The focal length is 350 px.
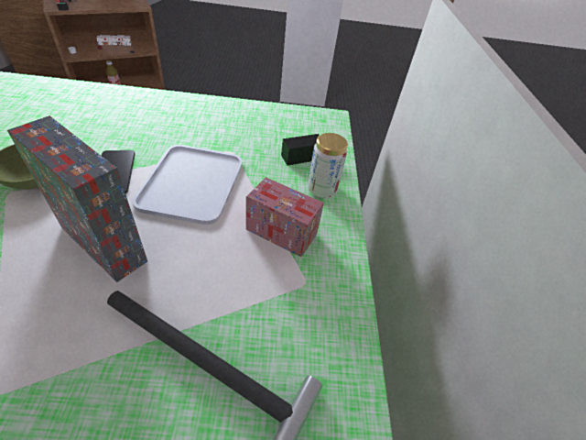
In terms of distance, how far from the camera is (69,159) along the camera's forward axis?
18.32 inches

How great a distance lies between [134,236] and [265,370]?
0.940 feet

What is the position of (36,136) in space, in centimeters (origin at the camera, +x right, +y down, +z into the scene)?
(-35.5, -11.6, 49.1)

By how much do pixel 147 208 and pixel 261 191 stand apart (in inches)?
9.04

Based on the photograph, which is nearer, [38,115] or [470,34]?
[470,34]

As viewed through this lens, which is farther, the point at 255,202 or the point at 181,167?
the point at 181,167

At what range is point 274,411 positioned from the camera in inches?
17.79

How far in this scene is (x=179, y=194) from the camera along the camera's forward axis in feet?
2.384

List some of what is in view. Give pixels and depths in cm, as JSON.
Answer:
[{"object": "tray", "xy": [189, 184], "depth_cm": 75.0}, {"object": "box", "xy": [283, 215], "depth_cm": 60.3}, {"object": "block", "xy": [298, 148], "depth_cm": 80.9}]

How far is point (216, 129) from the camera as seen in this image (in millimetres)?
904

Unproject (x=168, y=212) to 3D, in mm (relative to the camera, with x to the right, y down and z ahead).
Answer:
(-238, -15, 680)

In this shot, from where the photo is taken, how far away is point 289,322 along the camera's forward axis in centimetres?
56.3

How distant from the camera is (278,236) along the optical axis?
0.647m

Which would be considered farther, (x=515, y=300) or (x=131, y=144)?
(x=131, y=144)

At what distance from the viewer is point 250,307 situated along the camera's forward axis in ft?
1.880

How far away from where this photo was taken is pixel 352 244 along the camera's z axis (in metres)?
0.687

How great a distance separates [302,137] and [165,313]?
495 millimetres

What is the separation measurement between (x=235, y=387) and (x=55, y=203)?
0.395 metres
